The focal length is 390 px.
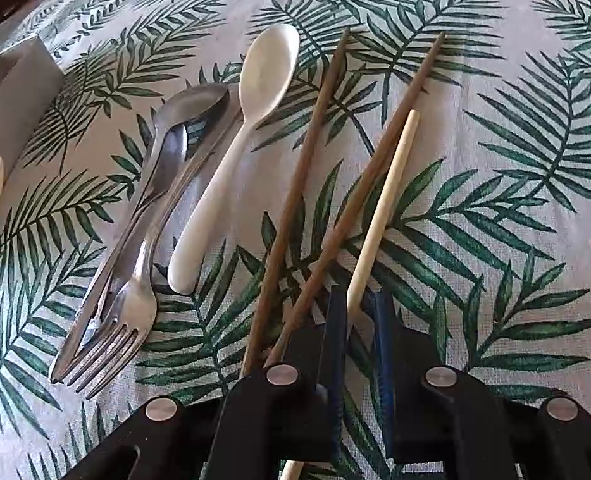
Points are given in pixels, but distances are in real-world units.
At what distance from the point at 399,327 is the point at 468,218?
0.064 m

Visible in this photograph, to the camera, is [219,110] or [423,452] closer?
[423,452]

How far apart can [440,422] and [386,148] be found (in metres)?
0.124

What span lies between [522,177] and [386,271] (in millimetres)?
71

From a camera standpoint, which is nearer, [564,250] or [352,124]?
[564,250]

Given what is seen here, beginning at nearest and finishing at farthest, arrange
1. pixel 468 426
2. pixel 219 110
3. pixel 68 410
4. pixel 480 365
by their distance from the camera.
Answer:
pixel 468 426 → pixel 480 365 → pixel 68 410 → pixel 219 110

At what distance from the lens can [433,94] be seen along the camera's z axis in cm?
17.5

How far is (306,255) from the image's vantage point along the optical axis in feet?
0.495

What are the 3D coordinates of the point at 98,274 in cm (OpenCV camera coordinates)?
(-9.7, 1.8, 17.3)

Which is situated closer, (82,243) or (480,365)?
(480,365)

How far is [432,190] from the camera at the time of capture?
150 mm

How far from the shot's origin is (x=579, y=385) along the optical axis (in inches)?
3.90

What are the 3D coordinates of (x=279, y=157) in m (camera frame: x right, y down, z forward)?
(-0.008, -0.038, 0.179)

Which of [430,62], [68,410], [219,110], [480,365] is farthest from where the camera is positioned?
[219,110]

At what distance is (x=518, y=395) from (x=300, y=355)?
7.5cm

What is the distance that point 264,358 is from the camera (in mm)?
136

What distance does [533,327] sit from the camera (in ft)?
0.373

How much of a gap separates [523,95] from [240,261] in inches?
6.19

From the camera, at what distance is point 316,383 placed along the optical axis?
0.275 ft

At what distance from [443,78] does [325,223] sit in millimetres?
102

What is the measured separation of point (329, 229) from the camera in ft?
0.506

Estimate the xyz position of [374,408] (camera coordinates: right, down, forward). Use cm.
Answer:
(2.4, 5.6, 11.8)

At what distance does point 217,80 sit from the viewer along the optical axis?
0.735 ft
